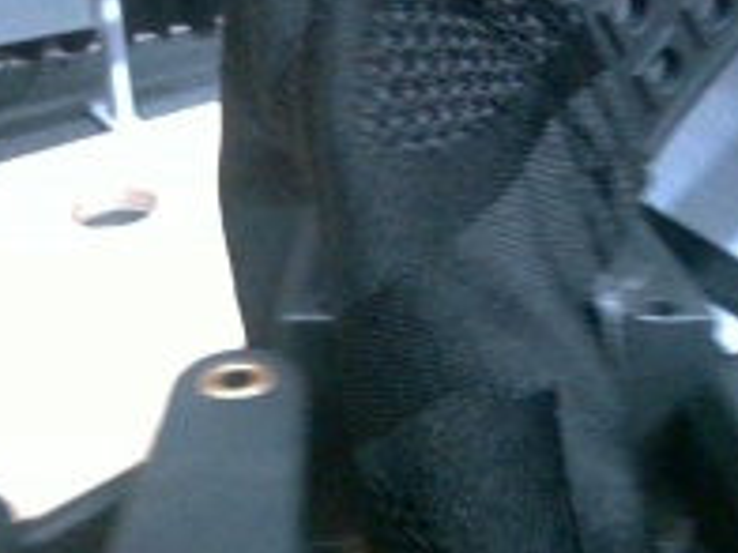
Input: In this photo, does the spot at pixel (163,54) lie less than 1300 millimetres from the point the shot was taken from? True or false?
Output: false
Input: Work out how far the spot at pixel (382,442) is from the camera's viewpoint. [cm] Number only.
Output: 7.7
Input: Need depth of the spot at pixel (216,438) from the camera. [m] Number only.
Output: 0.069
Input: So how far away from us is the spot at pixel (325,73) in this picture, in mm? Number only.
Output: 77
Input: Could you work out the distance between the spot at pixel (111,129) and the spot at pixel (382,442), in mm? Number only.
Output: 1923
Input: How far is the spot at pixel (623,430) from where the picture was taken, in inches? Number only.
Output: 3.1
